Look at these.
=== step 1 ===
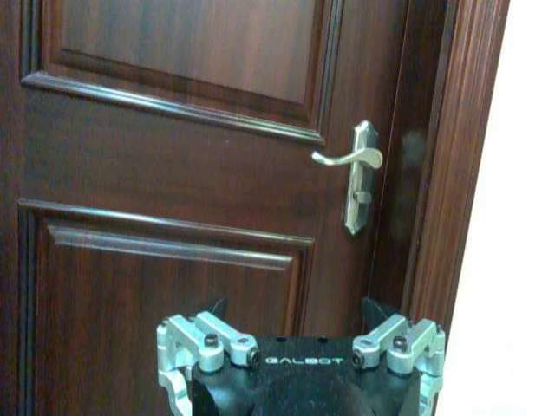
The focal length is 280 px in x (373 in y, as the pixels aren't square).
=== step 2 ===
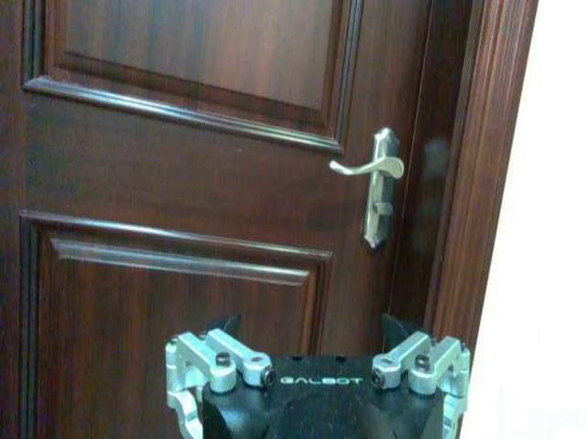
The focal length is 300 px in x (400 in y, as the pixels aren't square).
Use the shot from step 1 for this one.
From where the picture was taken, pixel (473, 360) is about 17in away.
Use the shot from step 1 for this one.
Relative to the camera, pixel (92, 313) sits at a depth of 17in.
